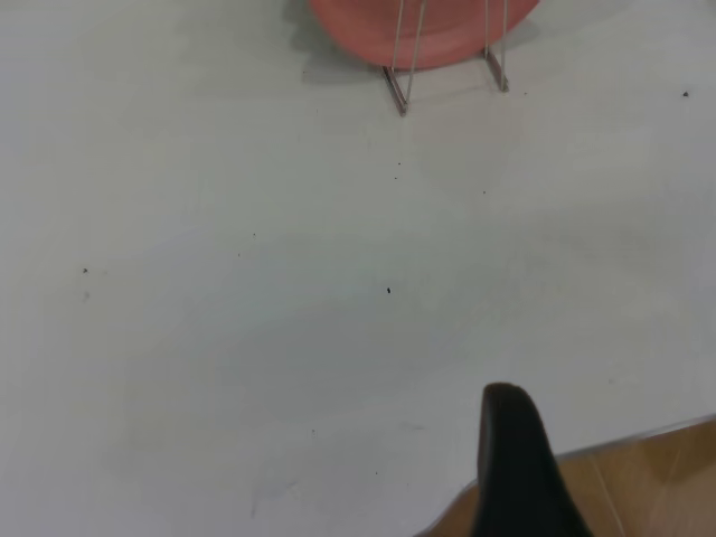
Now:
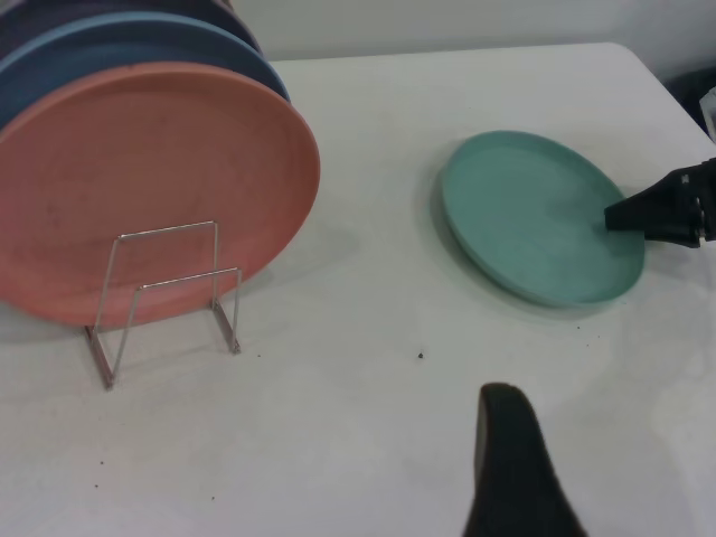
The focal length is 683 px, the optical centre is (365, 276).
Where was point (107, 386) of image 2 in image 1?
[402, 113]
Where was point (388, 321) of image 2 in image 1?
[653, 65]
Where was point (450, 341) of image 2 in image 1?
out of view
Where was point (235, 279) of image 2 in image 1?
[501, 28]
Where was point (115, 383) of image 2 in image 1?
[408, 110]
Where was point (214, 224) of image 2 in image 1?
out of view
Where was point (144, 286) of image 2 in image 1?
[428, 34]
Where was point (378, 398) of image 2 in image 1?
[638, 127]
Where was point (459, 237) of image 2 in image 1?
out of view
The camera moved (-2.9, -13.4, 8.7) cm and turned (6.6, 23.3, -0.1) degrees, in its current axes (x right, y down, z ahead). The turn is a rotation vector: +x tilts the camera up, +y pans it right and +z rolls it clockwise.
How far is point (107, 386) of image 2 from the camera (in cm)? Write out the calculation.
In image 1: (402, 113)
Lens distortion: small
With the camera's turn undone = (402, 113) rotated by (-6.6, -23.3, 0.1) degrees = (116, 188)
Parallax in y = 188 - 386 = -198 px
Pixels from centre = 188 - 276 = -88 px
Depth = (focal length · move down - pixels from centre · move ahead) / parallax = (683 · (-13.4) - (-88) · 8.7) / (-198) = (-9152.2 - (-765.6)) / (-198) = -8386.6 / (-198) = 42.4 cm
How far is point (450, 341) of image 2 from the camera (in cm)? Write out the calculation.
In image 1: out of view, so can't triangulate
Depth ≈ 53.0 cm
